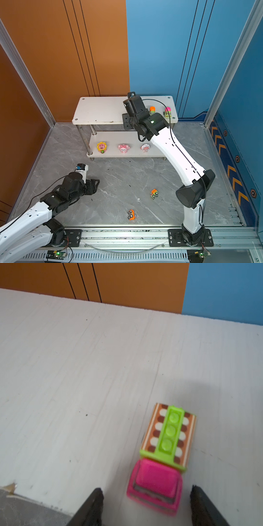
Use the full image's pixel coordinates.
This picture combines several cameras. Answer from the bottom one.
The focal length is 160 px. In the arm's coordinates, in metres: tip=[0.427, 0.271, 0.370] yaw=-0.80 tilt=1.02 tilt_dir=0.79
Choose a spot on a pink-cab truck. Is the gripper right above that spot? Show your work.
Pink-cab truck: pixel (161, 460)
Spot straight below the gripper: (145, 495)
Error right in the image ≈ 0.009 m
Error up in the image ≈ 0.012 m
Image right, in the arm's axes = (cos(yaw), sin(yaw)) = (cos(-0.80), sin(-0.80)) = (0.697, -0.717)
Image up, in the arm's axes = (-sin(yaw), cos(yaw)) = (0.717, 0.697)
Move = error right × image right + error up × image up = 0.009 × (0.697, -0.717) + 0.012 × (0.717, 0.697) = (0.015, 0.002) m
Goal = tip + move = (0.427, 0.271) + (0.015, 0.002) = (0.442, 0.273) m
Length of the move = √(0.015² + 0.002²) = 0.015 m
Lined up (within 0.02 m)? 0.015 < 0.02, so yes
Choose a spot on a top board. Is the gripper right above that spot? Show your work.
Top board: pixel (46, 374)
Spot straight below the gripper: (145, 495)
Error right in the image ≈ -0.090 m
Error up in the image ≈ 0.093 m
Image right, in the arm's axes = (cos(yaw), sin(yaw)) = (cos(-0.80), sin(-0.80)) = (0.697, -0.717)
Image up, in the arm's axes = (-sin(yaw), cos(yaw)) = (0.717, 0.697)
Move = error right × image right + error up × image up = -0.090 × (0.697, -0.717) + 0.093 × (0.717, 0.697) = (0.004, 0.129) m
Goal = tip + move = (0.427, 0.271) + (0.004, 0.129) = (0.431, 0.400) m
Length of the move = √(0.004² + 0.129²) = 0.129 m
Lined up (within 0.02 m)? 0.129 ≥ 0.02, so no
